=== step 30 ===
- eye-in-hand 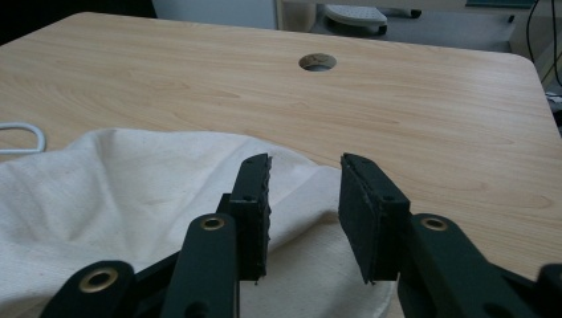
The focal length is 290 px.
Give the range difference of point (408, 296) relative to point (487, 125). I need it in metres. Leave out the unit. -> -0.208
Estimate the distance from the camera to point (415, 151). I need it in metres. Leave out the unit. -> 0.257
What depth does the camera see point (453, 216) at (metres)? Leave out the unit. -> 0.209
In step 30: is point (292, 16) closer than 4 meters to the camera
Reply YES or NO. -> YES
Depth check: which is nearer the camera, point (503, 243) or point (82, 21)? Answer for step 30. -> point (503, 243)
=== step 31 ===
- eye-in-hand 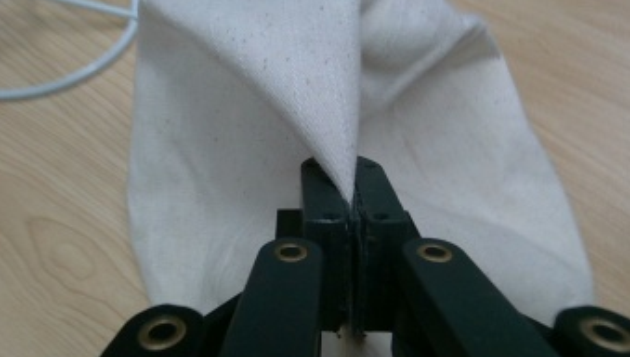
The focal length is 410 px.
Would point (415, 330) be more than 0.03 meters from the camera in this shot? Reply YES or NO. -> YES
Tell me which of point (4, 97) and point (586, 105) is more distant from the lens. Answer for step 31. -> point (586, 105)
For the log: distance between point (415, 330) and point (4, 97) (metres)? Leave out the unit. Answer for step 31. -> 0.255
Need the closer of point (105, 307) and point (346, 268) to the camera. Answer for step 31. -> point (346, 268)
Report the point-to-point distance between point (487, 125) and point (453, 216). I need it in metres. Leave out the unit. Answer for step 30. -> 0.123
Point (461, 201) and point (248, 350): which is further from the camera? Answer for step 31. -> point (461, 201)
